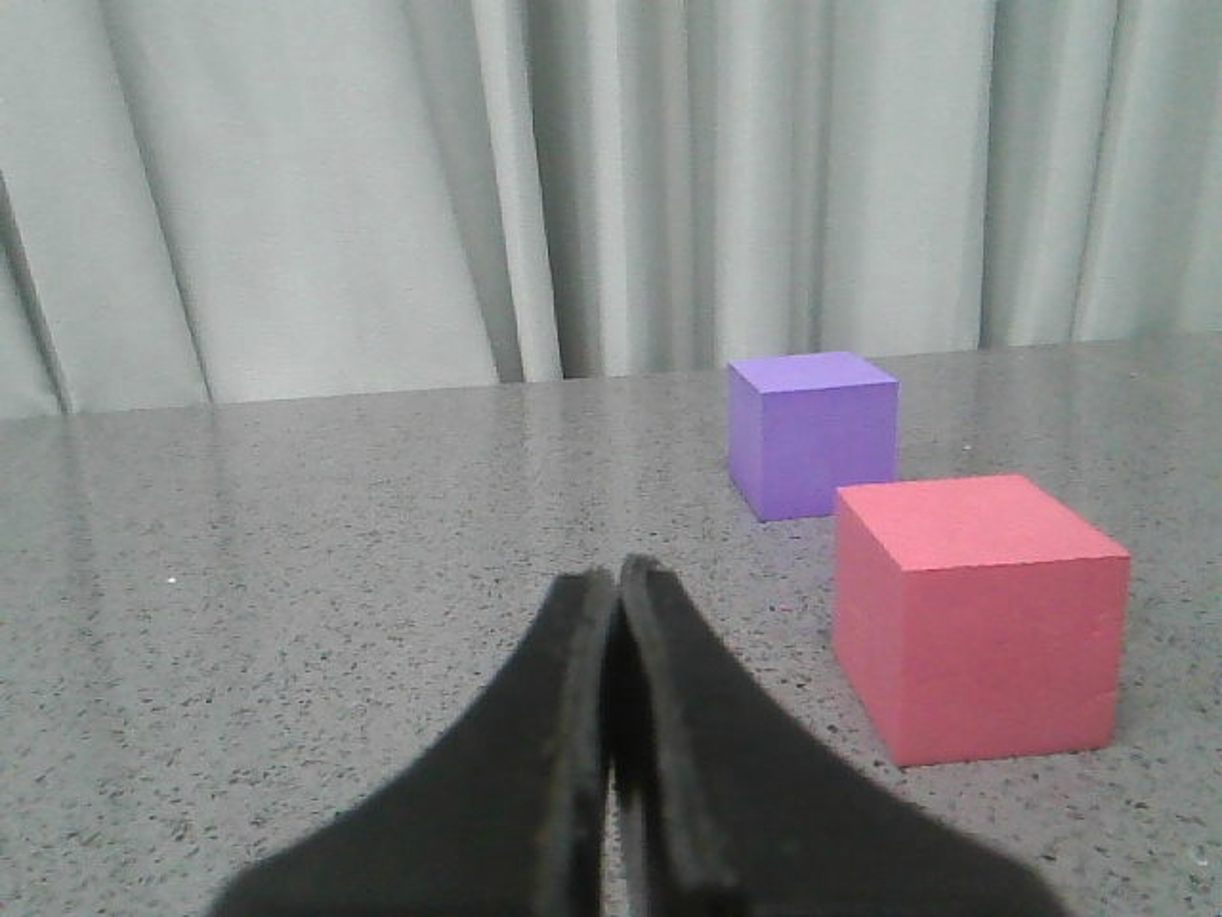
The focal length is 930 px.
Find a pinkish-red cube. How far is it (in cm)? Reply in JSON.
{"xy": [978, 631], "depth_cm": 24.3}
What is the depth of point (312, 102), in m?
0.60
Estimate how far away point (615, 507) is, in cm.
43.6
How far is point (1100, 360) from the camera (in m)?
0.63
